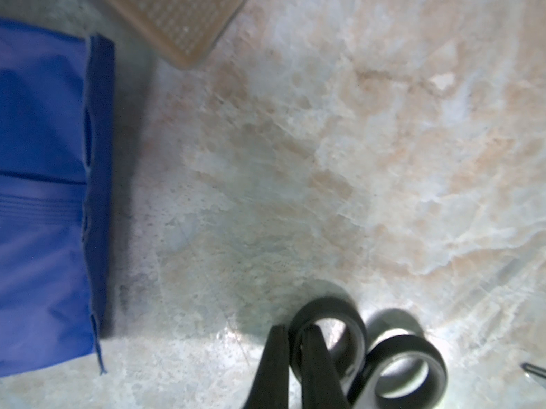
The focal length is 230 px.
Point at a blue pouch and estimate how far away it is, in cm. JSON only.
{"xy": [28, 193], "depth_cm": 6.9}
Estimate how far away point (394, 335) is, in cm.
9.8
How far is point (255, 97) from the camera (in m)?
0.08
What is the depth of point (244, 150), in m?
0.09
